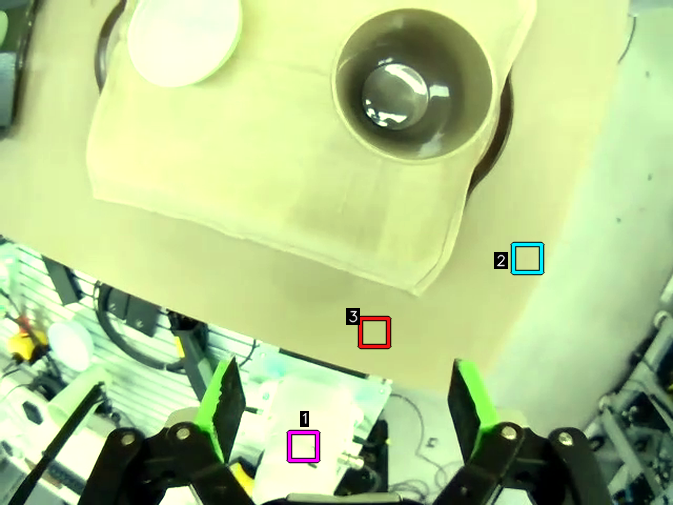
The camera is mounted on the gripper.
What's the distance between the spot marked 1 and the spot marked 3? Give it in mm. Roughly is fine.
220 mm.
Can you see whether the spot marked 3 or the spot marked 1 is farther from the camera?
The spot marked 1.
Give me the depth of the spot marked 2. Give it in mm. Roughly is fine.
375 mm.
